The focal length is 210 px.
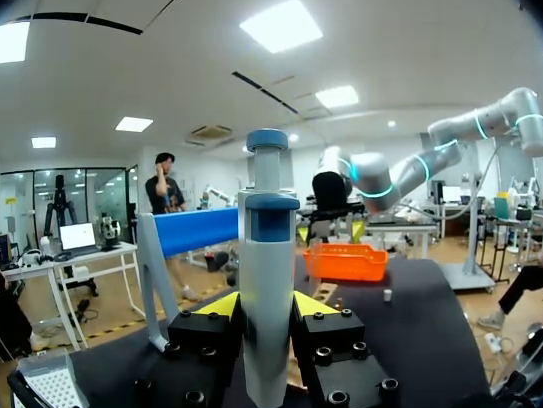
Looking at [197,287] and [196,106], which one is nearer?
[197,287]

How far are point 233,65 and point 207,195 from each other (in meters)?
1.86

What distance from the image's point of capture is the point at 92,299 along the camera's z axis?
1755 mm

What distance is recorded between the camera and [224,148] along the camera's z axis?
17.364 ft

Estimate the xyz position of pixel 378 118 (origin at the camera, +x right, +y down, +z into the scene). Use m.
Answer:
(2.143, -1.729, 3.628)

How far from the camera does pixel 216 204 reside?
565.9cm

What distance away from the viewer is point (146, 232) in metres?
0.27

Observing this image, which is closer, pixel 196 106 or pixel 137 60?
pixel 137 60

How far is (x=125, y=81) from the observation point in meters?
1.80

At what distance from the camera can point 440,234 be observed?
369.8 cm

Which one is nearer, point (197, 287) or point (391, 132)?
point (197, 287)

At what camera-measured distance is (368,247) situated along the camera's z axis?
2.400ft

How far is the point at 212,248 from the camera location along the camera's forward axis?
127.81 inches

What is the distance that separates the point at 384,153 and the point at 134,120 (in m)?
5.52

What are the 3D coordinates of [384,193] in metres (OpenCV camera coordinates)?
(0.314, -0.032, 0.531)

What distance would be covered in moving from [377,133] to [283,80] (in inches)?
126.85

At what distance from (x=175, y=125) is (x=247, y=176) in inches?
140.00

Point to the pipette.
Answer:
(266, 253)
